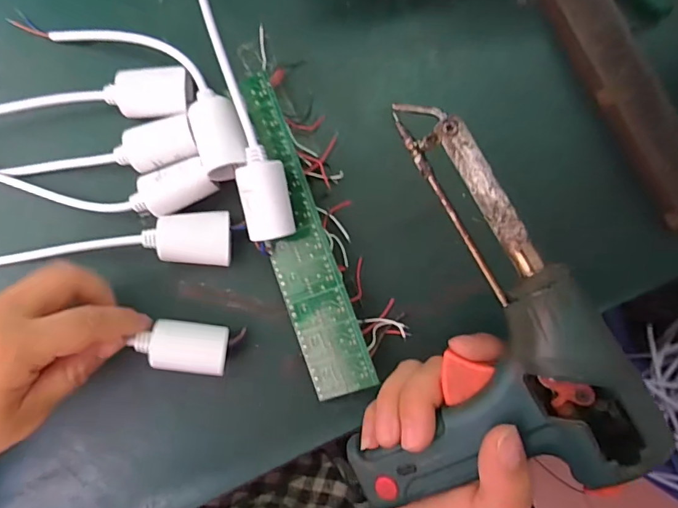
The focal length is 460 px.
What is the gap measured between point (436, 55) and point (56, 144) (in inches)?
10.36

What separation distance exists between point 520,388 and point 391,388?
0.209ft

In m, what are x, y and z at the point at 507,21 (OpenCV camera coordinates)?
(0.109, -0.152, 0.308)

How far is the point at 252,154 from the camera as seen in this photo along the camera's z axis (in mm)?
258

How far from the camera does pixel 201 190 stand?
0.272 m

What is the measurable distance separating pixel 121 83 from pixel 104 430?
0.716ft

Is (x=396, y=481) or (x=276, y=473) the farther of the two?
(x=276, y=473)

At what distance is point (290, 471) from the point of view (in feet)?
1.104

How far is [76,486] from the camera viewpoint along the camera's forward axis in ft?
0.942

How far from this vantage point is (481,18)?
310mm

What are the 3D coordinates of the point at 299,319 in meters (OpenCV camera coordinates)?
(-0.024, 0.040, 0.279)

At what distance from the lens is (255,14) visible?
30.4cm

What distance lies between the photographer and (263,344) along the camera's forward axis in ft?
0.953

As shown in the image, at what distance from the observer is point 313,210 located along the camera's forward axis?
27.8 centimetres

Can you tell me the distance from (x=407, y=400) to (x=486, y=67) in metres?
0.218

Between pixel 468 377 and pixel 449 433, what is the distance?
0.093 ft

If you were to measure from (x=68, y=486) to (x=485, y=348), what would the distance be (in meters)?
0.272

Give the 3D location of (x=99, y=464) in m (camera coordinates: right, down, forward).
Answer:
(-0.152, 0.134, 0.286)

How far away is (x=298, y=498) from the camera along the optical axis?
334 mm

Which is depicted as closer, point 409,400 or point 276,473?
point 409,400

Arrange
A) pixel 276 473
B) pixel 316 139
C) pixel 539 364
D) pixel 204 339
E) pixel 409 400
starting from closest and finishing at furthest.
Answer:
pixel 539 364, pixel 409 400, pixel 204 339, pixel 316 139, pixel 276 473

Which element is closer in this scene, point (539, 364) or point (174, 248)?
point (539, 364)

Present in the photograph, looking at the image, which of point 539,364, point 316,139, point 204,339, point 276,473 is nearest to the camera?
point 539,364
